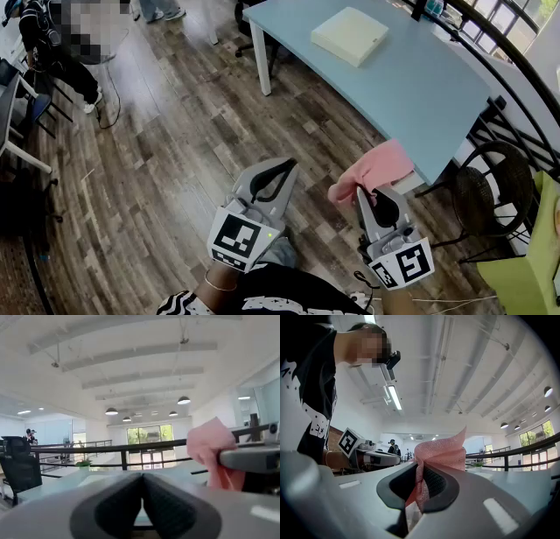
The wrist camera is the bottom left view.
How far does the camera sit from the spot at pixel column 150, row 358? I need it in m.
4.015 m
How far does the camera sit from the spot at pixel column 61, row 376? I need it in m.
4.128 m
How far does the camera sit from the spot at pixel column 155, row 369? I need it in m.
4.846 m
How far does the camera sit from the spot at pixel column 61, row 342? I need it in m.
2.388 m
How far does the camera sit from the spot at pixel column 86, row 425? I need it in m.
5.706 m
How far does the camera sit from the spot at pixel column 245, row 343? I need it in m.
2.319 m
